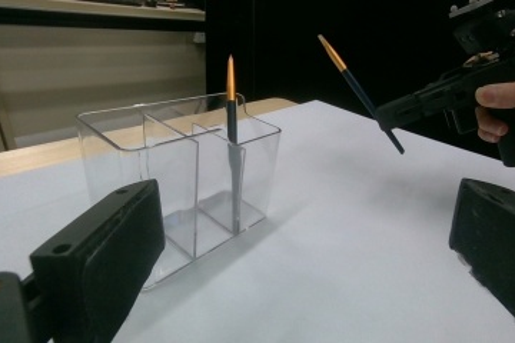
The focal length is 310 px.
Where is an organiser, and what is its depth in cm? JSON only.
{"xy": [179, 177], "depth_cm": 17.9}
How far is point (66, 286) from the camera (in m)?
0.055
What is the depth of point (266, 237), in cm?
26.2
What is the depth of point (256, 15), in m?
1.483
